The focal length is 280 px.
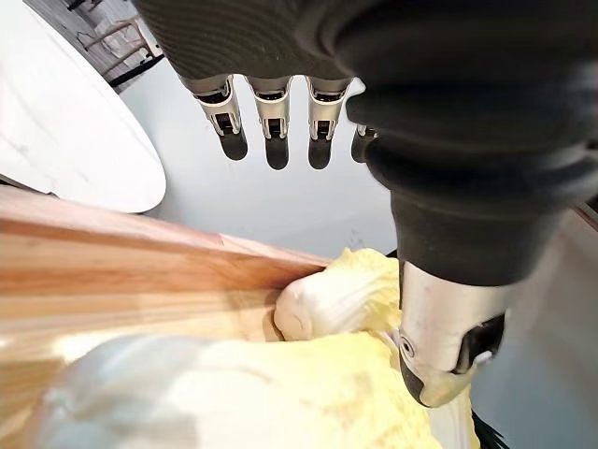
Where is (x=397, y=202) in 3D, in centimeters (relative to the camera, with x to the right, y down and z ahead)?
(2.4, -0.8, 7.5)

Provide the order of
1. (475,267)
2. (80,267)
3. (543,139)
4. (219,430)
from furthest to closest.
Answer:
1. (80,267)
2. (219,430)
3. (475,267)
4. (543,139)

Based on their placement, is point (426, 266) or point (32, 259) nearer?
point (426, 266)

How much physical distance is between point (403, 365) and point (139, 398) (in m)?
0.10

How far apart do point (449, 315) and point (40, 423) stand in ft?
0.49

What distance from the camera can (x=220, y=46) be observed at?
2.93 inches

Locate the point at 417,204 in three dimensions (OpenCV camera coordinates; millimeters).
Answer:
(26, -7, 68)

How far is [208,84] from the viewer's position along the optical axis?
0.346 ft

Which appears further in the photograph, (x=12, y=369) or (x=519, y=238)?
(x=12, y=369)

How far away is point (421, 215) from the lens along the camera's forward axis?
7.0 centimetres

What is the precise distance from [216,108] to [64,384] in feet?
0.44

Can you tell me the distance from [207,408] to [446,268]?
0.353ft

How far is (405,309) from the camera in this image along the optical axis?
97 millimetres

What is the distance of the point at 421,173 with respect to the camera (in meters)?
0.06

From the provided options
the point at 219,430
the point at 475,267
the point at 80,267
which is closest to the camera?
the point at 475,267

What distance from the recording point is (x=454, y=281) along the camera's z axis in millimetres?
76

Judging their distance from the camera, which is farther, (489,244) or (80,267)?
(80,267)

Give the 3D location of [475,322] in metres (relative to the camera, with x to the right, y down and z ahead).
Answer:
(0.049, 0.026, 0.083)

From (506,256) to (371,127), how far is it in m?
0.04

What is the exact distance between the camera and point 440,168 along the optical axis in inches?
2.39

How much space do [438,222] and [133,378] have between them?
0.13 m

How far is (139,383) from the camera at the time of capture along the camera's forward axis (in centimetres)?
11.3

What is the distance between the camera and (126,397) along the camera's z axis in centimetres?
10.9
